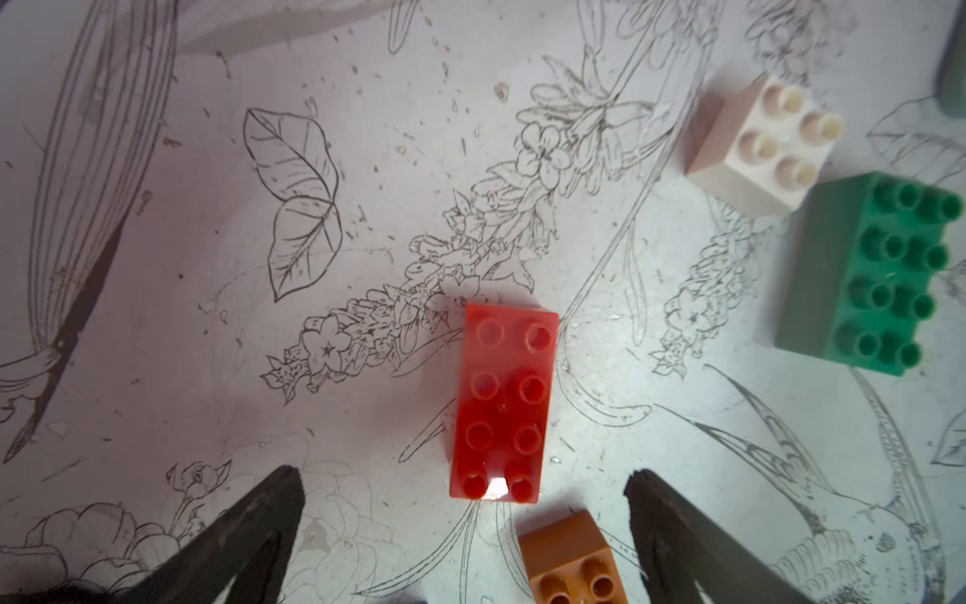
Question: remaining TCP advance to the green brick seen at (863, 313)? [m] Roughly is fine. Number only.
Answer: 0.04

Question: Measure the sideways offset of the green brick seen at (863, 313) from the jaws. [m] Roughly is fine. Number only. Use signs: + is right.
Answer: 0.14

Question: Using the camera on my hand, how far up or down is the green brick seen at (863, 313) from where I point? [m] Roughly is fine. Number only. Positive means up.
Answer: 0.03

